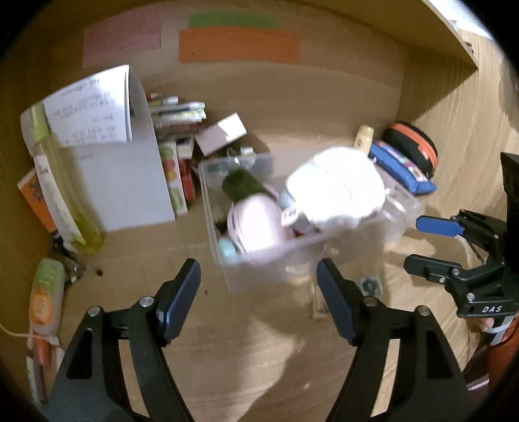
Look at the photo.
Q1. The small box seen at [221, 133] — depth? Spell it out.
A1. Eleven inches

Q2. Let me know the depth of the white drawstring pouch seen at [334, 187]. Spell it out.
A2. Seven inches

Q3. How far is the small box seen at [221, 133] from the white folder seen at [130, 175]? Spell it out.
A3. Five inches

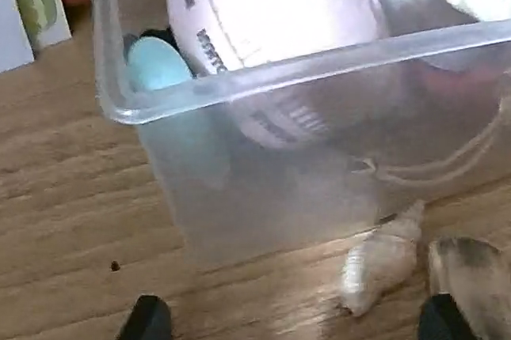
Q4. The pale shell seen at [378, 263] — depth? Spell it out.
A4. Five inches

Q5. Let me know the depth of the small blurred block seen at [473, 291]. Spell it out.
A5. Five inches

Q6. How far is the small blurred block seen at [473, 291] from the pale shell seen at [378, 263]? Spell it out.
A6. One inch

